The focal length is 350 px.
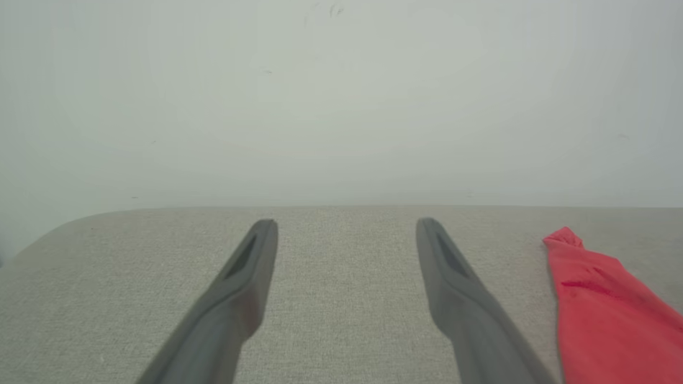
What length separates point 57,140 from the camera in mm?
620

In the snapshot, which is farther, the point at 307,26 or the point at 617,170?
the point at 617,170

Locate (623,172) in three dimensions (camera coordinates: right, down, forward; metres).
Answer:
(0.560, -0.039, 0.662)

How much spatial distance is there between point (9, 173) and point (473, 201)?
867mm

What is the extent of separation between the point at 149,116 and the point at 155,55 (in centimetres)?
10.2

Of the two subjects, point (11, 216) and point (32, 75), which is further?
point (11, 216)

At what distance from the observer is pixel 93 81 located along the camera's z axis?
0.578 meters

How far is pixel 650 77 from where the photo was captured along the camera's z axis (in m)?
0.582

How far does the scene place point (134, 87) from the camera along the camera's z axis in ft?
1.914

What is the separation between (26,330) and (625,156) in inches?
35.80

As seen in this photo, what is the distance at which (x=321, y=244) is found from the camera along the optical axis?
405mm

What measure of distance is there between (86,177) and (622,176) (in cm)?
102.5

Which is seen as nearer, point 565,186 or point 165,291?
point 165,291

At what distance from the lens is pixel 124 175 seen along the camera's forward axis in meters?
0.651

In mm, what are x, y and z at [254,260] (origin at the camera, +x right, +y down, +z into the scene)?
(-21, 16, 84)

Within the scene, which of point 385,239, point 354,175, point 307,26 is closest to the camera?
point 385,239

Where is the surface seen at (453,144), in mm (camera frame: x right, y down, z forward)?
(202, -87, 632)

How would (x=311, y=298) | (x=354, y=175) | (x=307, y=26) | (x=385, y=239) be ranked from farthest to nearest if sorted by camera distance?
(x=354, y=175) → (x=307, y=26) → (x=385, y=239) → (x=311, y=298)

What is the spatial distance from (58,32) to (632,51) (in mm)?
922

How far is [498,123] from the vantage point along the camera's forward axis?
2.022ft

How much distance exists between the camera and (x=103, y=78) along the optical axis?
576 millimetres

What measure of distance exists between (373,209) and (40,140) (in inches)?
23.29

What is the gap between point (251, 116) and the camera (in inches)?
23.82
